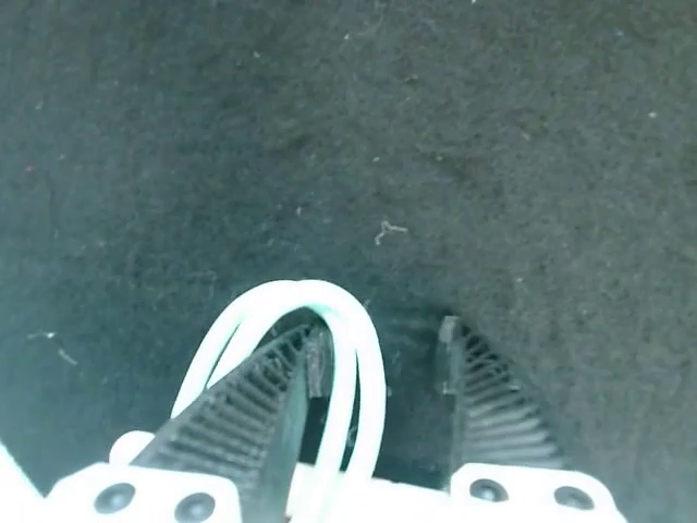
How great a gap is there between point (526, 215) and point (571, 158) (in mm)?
19

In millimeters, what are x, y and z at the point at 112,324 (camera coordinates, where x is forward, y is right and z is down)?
(159, -75, 23)

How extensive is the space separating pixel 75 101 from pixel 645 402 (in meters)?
0.195

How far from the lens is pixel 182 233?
0.514 ft

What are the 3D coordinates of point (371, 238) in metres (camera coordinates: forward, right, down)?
(0.145, 0.008, -0.004)

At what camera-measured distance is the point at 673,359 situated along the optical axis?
127 mm

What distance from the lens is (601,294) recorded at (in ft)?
0.432

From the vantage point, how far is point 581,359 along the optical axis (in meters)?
0.131

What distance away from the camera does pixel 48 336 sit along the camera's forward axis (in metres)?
0.163

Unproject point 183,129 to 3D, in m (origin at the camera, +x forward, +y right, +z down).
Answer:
(0.159, -0.052, -0.040)

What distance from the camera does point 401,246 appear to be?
0.469 ft

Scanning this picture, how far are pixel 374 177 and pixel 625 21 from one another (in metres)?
0.080

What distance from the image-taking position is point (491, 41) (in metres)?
0.142

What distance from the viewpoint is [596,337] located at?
5.16 inches

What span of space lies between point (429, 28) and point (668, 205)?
82mm

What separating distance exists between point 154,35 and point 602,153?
0.470 feet

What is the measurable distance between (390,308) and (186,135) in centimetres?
8.5

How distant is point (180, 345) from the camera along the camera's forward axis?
15.4 centimetres
